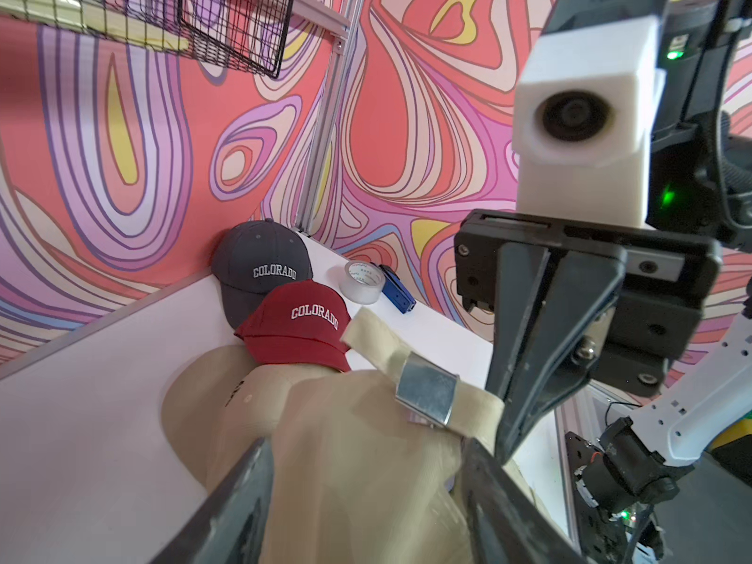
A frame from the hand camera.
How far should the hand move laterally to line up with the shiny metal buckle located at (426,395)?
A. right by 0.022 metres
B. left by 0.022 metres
A
